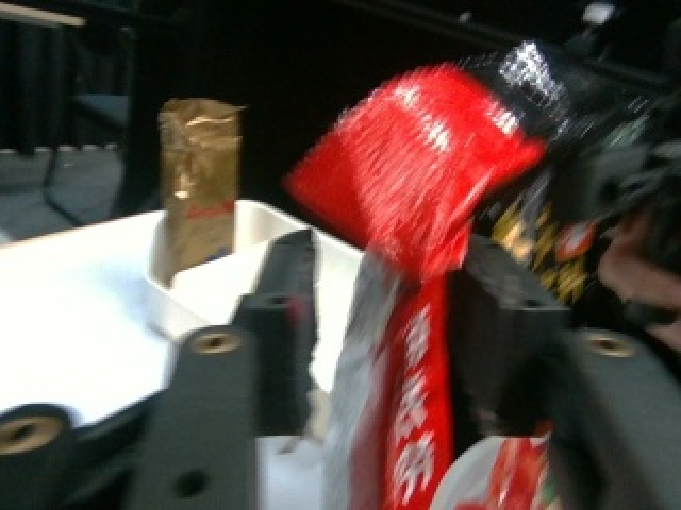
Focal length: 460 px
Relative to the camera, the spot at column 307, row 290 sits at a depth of 9.1 cm.
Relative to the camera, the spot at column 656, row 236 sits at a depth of 22.2 cm.
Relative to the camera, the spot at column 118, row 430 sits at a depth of 6.4 cm.
